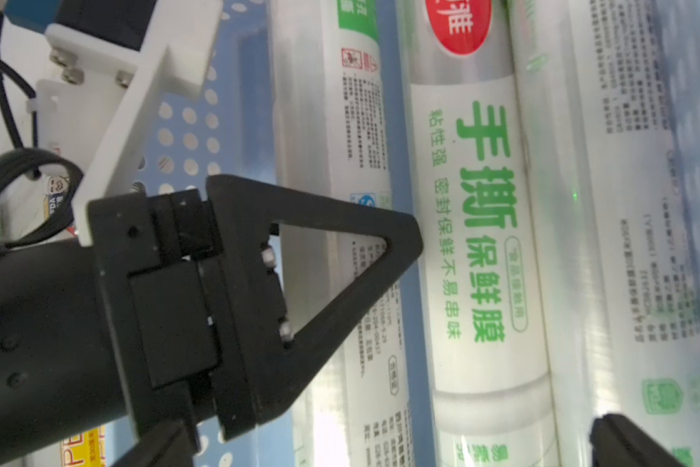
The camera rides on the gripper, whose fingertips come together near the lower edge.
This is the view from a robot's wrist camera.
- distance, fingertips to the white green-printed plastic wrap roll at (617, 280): 8 centimeters
